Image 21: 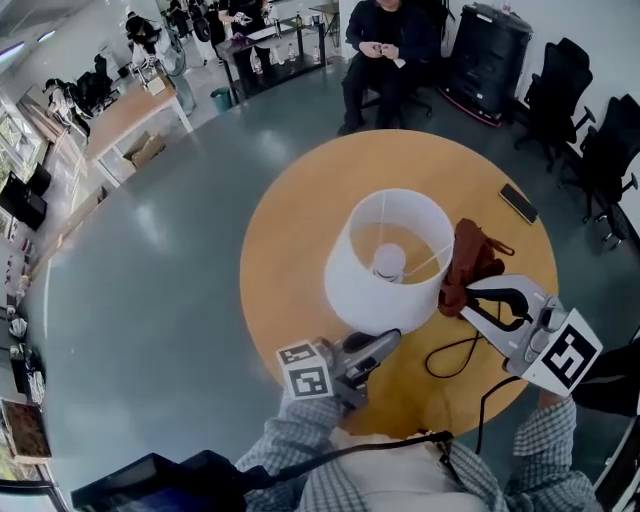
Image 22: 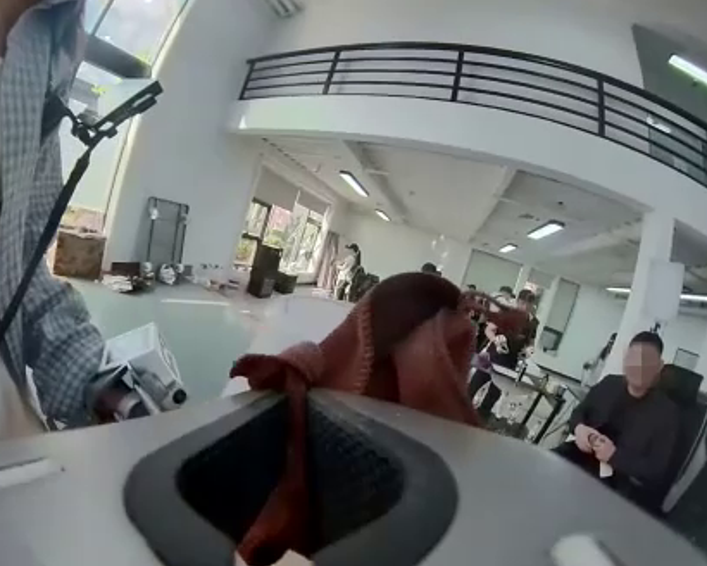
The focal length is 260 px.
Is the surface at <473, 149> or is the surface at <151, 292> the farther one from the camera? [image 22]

The surface at <151, 292> is further away.

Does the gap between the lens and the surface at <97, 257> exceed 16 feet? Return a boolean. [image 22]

false

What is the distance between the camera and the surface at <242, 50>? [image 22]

The camera is 9.0 feet from the surface at <242, 50>.

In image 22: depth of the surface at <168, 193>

I'd say 8.9 feet.

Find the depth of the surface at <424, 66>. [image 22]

7.5 feet or so.

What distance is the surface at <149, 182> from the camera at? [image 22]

Depth: 8.0 feet.

